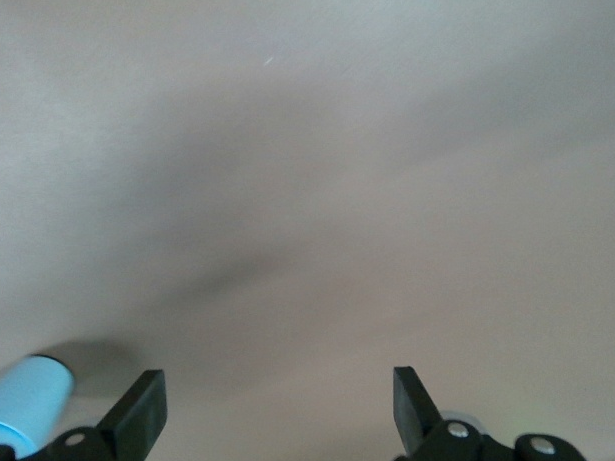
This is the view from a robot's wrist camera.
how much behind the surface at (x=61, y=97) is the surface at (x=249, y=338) 0.099 metres.
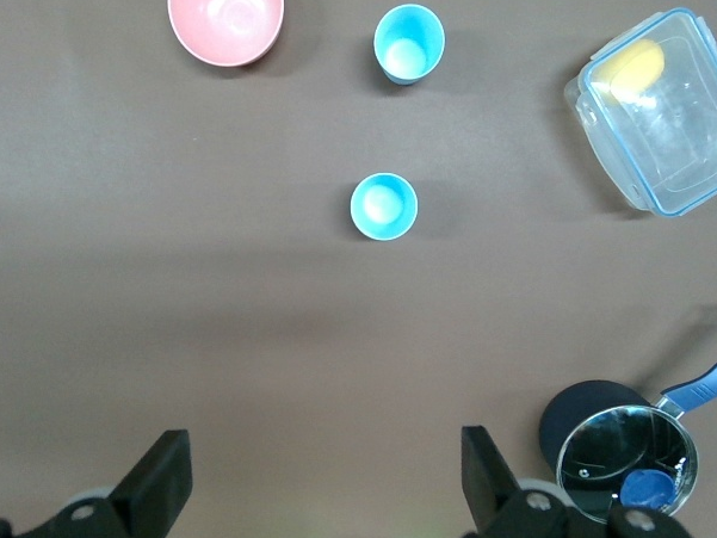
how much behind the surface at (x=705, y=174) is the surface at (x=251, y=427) 0.149 metres.
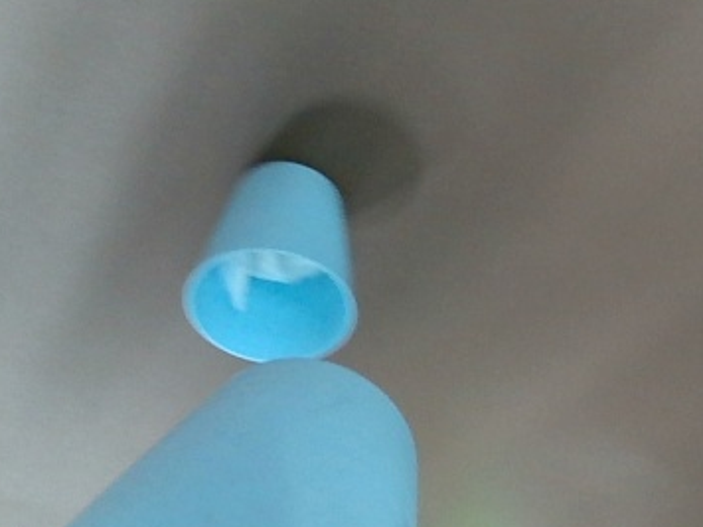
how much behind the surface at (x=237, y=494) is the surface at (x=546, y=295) 0.341 metres.
